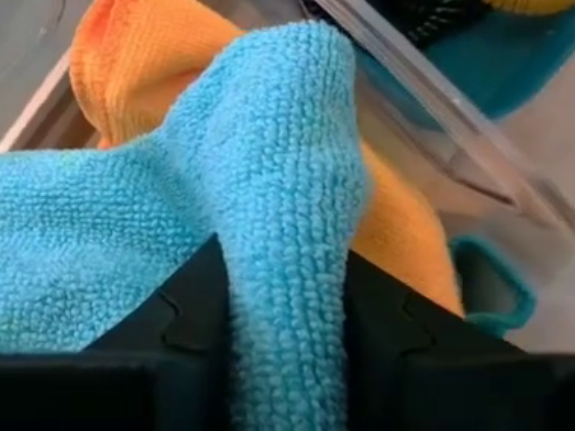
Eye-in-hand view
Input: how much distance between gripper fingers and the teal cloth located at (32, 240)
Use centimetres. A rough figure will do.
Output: 5 cm
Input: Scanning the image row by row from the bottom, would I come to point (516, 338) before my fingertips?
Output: Yes
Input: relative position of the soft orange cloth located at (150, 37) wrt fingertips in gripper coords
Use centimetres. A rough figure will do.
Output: Left: 3 cm / up: 4 cm / forward: 4 cm
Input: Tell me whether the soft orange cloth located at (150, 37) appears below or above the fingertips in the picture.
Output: Above
